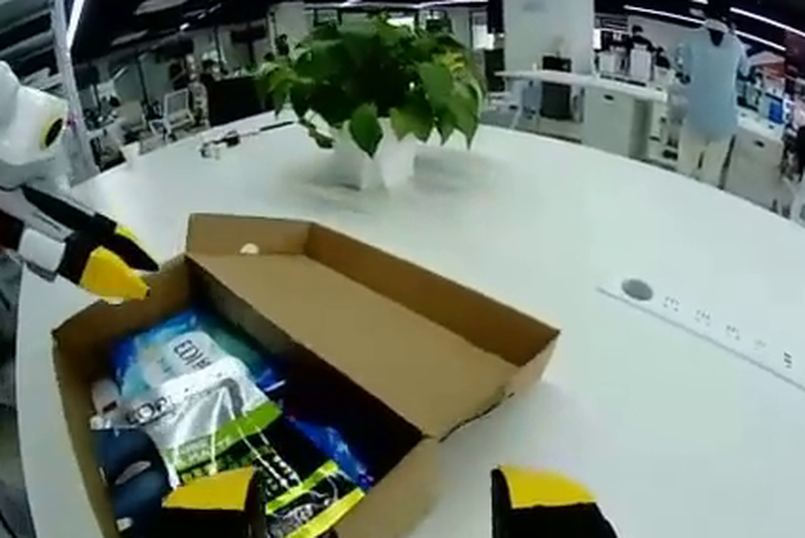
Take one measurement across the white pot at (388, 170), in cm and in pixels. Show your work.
Real size ≈ 14.0 cm
Edge pixels: (333, 153), (414, 153)
Size in pixels = 414 − 333 = 81 px
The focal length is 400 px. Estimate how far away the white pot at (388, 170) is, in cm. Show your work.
Depth = focal length × real size ÷ size in pixels = 400 × 14.0 ÷ 81 = 69.1 cm
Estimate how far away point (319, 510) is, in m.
0.167
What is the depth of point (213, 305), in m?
0.336
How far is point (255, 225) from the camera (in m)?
0.400
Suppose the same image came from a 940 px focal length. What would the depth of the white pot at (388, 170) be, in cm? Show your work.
Depth = focal length × real size ÷ size in pixels = 940 × 14.0 ÷ 81 = 162.5 cm
